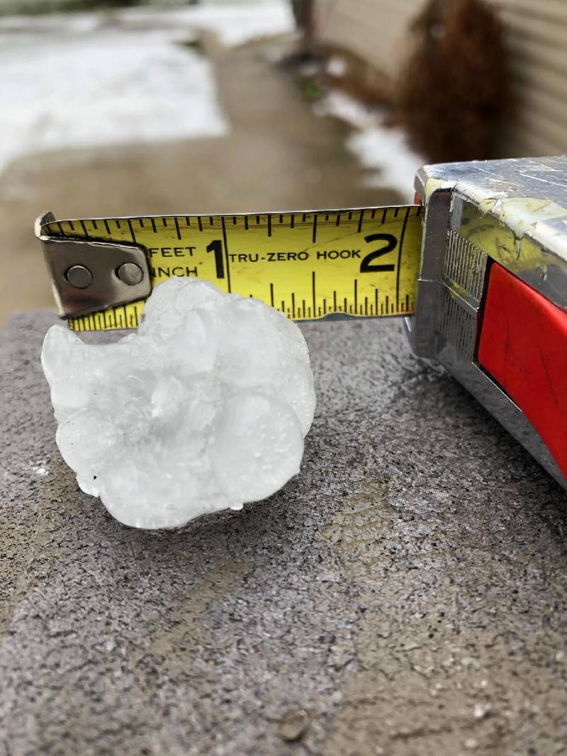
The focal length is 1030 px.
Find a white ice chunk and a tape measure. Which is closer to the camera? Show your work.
White ice chunk: pixel (184, 405), depth ≈ 12.9 cm
Tape measure: pixel (267, 259), depth ≈ 15.4 cm
Comparison: 12.9 < 15.4
Closer to the camera: white ice chunk
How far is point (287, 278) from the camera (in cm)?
15.5
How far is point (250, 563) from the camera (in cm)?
12.9
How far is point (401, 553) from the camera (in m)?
0.13
